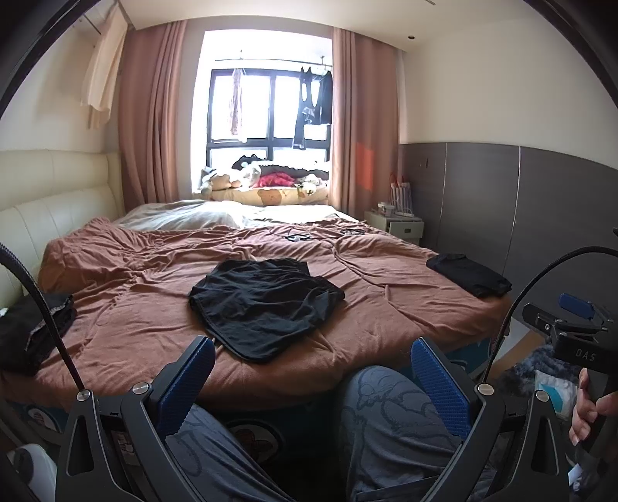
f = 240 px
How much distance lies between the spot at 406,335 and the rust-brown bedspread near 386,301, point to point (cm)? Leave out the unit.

14.6

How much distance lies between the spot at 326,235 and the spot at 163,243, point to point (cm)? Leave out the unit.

81.0

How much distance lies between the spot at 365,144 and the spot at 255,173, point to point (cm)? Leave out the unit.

102.3

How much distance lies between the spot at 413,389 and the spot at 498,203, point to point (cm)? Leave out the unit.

154.8

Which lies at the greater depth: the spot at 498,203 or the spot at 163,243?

spot at 498,203

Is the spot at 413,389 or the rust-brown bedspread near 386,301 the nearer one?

spot at 413,389

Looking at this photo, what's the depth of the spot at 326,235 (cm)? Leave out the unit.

111.8

